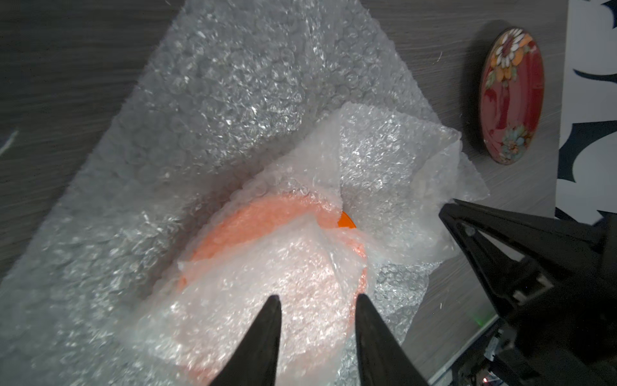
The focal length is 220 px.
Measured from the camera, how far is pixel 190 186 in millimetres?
147

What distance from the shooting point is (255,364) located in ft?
0.201

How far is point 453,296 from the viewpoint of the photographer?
312 mm

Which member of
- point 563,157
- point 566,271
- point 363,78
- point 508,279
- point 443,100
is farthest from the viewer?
point 563,157

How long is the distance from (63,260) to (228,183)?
0.098 meters

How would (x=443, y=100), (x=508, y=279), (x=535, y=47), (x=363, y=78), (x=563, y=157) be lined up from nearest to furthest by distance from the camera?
1. (x=508, y=279)
2. (x=363, y=78)
3. (x=443, y=100)
4. (x=535, y=47)
5. (x=563, y=157)

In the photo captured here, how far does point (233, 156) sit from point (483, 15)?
13.28 inches

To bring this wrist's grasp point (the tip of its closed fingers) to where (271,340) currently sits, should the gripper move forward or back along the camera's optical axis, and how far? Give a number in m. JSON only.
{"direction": "back", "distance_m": 0.019}

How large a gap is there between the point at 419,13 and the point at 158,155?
26.3cm

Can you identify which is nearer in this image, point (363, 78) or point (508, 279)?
point (508, 279)

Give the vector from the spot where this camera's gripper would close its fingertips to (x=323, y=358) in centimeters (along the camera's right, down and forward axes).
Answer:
(1.0, 7.6, 7.6)

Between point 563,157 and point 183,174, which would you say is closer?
point 183,174

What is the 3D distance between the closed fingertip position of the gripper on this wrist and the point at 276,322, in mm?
16

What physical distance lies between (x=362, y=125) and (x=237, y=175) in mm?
108

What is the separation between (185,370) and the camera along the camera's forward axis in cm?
14.0

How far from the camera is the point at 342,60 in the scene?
182mm

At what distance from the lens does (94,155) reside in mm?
124

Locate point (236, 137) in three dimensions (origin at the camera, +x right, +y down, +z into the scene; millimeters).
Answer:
(-53, -34, 154)

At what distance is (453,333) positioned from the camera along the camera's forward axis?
32.6 cm

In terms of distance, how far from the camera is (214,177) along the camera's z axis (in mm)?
152

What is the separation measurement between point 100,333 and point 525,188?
0.563m

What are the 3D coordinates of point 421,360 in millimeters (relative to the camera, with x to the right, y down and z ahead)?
(154, 223, 298)

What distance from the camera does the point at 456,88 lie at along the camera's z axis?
0.844ft

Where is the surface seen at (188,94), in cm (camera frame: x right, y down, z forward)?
(-7.8, -5.6, 13.8)

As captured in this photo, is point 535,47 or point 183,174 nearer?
point 183,174

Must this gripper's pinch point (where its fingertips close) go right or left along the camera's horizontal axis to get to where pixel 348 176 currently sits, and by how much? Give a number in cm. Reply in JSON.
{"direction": "right", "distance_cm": 3.2}

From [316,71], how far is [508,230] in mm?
170
